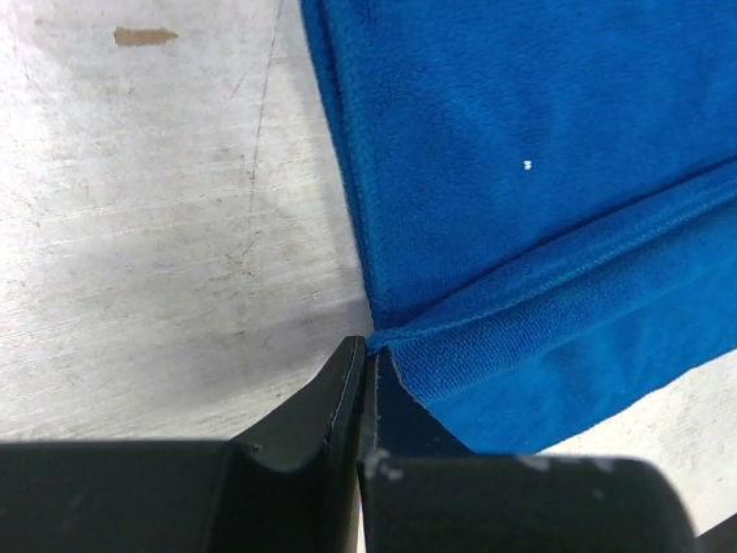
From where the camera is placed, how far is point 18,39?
4.13 inches

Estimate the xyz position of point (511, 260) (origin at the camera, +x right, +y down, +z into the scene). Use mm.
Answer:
(50, -5, 179)

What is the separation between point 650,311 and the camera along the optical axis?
216 mm

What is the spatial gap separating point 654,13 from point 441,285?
0.359ft

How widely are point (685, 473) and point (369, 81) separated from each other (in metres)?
0.317

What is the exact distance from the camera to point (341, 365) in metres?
0.119

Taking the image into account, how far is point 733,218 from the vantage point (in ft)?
0.681

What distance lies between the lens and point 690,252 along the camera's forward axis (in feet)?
0.668

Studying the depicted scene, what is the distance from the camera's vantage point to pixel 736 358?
280mm

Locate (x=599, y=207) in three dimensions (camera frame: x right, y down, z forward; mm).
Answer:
(84, -25, 185)

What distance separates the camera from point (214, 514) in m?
0.034

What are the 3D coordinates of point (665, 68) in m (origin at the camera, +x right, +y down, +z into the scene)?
(0.101, -0.070, 0.172)

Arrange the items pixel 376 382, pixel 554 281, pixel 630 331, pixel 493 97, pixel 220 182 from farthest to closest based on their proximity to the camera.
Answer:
pixel 630 331, pixel 554 281, pixel 493 97, pixel 220 182, pixel 376 382

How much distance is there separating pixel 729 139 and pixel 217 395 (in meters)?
0.212

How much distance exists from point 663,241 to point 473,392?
0.095 meters

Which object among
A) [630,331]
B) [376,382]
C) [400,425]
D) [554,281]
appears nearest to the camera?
[400,425]

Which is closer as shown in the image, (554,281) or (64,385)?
(64,385)

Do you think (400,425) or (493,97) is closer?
(400,425)

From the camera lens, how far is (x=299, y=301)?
0.501 feet

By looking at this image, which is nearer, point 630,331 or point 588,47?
point 588,47

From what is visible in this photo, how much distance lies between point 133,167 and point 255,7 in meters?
0.046

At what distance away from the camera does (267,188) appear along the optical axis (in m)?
0.136

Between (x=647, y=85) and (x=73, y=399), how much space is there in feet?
0.660
